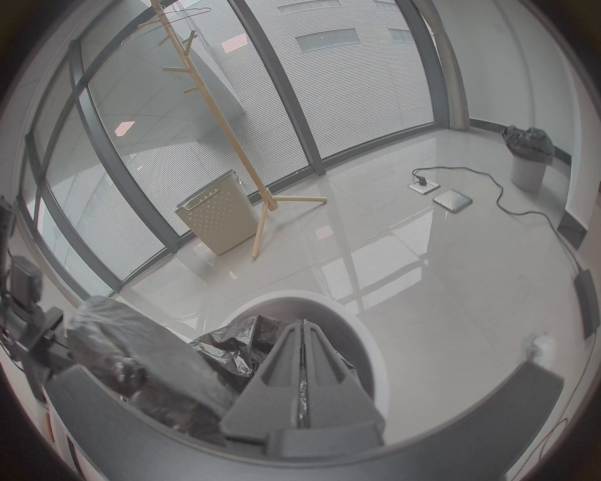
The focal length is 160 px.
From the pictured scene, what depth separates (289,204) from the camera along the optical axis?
1.015m

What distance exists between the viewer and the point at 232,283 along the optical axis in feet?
2.184

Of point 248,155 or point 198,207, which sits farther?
point 248,155

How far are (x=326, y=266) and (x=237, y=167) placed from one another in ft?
3.537

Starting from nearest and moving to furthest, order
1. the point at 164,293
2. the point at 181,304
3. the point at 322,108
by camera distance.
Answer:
the point at 181,304, the point at 164,293, the point at 322,108

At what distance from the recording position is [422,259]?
0.403 metres

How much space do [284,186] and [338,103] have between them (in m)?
0.780

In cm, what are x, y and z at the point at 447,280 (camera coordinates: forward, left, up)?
(32.5, -38.4, -10.3)

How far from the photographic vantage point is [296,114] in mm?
913

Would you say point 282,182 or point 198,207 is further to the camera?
point 282,182

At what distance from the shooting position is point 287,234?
774mm

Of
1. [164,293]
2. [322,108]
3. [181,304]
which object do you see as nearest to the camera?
[181,304]

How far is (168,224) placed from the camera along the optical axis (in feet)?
4.191

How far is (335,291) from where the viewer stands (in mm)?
457

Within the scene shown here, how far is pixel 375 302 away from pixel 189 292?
881 mm

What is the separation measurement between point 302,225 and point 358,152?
894 mm

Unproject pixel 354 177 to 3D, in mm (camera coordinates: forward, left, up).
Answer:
(938, -338, 391)

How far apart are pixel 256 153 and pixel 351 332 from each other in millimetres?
1303

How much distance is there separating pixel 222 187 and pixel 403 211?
31.62 inches

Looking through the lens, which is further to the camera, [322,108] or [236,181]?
[322,108]

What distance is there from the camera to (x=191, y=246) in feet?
3.974

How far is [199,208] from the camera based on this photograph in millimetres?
713

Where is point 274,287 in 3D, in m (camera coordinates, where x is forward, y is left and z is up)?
(0.564, 0.092, -0.165)
